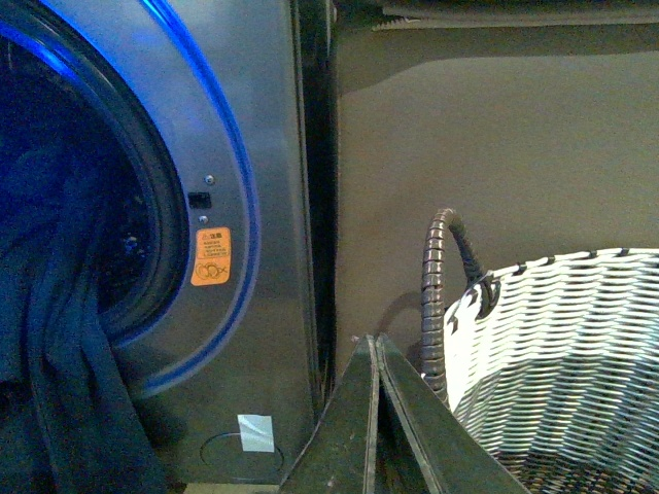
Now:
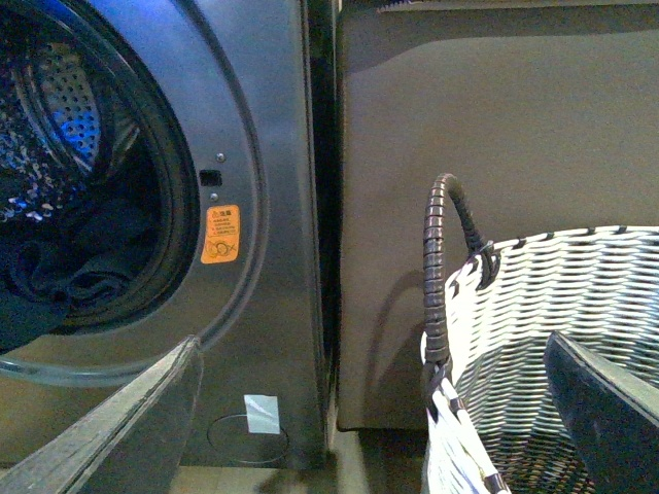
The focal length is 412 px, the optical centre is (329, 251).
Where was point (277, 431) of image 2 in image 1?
[271, 450]
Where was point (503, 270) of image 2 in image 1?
[502, 296]
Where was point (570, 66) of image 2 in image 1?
[574, 87]
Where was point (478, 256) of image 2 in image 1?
[477, 287]
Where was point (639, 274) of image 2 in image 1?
[641, 296]
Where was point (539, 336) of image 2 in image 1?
[538, 358]
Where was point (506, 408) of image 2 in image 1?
[504, 428]
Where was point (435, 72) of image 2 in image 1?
[433, 92]
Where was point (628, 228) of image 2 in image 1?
[630, 251]
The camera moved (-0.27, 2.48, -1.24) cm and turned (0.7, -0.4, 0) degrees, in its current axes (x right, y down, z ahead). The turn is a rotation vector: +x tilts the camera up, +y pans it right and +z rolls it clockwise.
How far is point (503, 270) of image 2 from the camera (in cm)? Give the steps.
Match in image 1: (502, 296)
Lens distortion: small
Corrected for the turn = (502, 296) rotated by (-0.7, 0.4, 0) degrees = (506, 301)
Parallax in y = 301 - 270 = 31 px
Pixels from centre = 301 - 251 = 50 px
Depth = (focal length * move down - pixels from centre * move ahead) / parallax = (412 * 2.48 - 50 * (-1.24)) / 31 = (1021.76 - (-62)) / 31 = 1083.76 / 31 = 35.0 cm
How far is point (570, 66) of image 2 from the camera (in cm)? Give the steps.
Match in image 1: (574, 87)
Lens distortion: small
Corrected for the turn = (574, 87) rotated by (-0.7, 0.4, 0) degrees = (577, 92)
Parallax in y = 92 - 66 = 26 px
Pixels from centre = 92 - 251 = -159 px
Depth = (focal length * move down - pixels from centre * move ahead) / parallax = (412 * 2.48 - (-159) * (-1.24)) / 26 = (1021.76 - 197.16) / 26 = 824.6 / 26 = 31.7 cm
